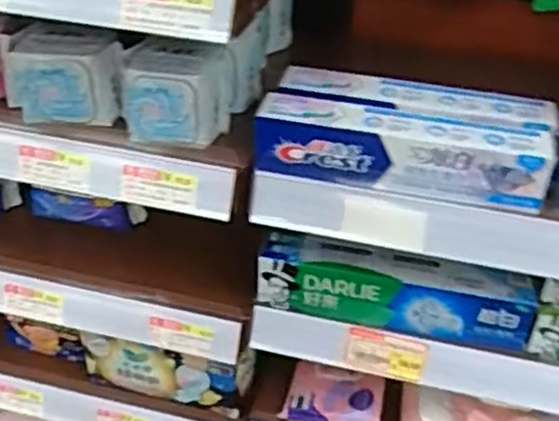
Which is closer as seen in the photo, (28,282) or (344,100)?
(344,100)

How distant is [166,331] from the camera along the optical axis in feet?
2.26

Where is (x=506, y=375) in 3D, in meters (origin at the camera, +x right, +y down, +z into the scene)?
(0.198, 0.144, 0.628)

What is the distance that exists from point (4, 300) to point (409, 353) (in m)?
0.40

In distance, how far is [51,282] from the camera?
69.8 centimetres

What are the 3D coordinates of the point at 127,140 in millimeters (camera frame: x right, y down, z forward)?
(-124, -57, 590)

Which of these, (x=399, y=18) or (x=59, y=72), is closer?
(x=59, y=72)

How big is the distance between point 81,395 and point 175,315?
201 mm

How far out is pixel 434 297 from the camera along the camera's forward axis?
614 mm

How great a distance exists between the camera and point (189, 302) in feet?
2.26

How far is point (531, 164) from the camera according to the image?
20.24 inches

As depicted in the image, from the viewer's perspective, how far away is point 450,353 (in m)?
0.63

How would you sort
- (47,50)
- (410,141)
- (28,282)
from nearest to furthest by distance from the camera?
(410,141)
(47,50)
(28,282)

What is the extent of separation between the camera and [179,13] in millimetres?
481

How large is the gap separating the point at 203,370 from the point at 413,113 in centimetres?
36.1

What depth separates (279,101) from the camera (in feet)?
1.84

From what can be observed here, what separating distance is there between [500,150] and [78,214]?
1.478 feet

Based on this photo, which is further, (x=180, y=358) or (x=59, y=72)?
(x=180, y=358)

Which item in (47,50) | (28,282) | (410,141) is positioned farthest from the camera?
(28,282)

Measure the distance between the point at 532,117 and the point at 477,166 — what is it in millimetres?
70

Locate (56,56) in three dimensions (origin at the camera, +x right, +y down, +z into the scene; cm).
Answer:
(-17.8, -12.2, 57.8)

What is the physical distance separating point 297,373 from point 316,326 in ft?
0.50

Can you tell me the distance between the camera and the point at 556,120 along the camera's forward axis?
55.5 centimetres
